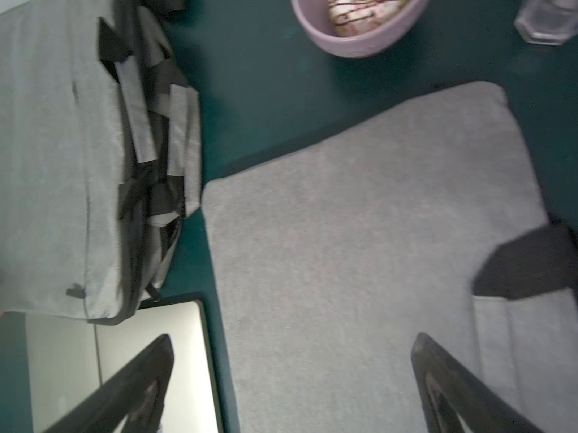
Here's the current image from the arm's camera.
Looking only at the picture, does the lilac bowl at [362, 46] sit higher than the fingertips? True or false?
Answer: true
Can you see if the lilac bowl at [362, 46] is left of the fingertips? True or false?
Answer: false
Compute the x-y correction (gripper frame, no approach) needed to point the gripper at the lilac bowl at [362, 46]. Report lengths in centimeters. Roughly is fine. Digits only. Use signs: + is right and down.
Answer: (6, -11)
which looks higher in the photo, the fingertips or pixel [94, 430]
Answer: the fingertips
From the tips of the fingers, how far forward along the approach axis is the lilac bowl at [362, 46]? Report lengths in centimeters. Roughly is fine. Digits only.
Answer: 18
